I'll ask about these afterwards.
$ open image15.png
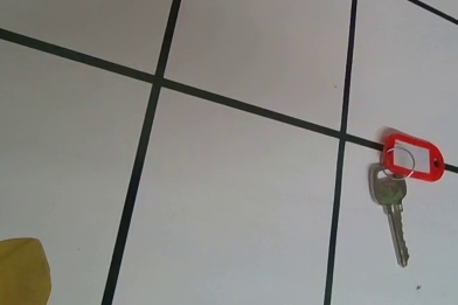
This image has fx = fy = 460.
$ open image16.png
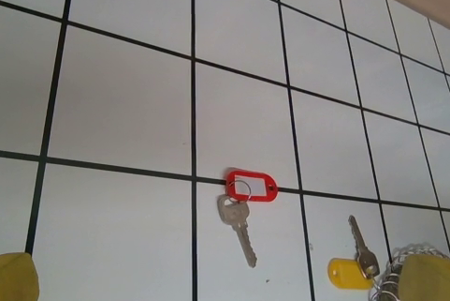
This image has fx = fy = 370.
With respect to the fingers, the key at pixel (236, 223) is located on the right.
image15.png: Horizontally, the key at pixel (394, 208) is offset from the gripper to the right.
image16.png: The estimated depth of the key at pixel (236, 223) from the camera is 267 millimeters.
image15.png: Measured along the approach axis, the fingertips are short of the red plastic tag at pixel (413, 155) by 149 millimeters.
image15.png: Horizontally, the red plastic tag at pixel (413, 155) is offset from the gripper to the right.
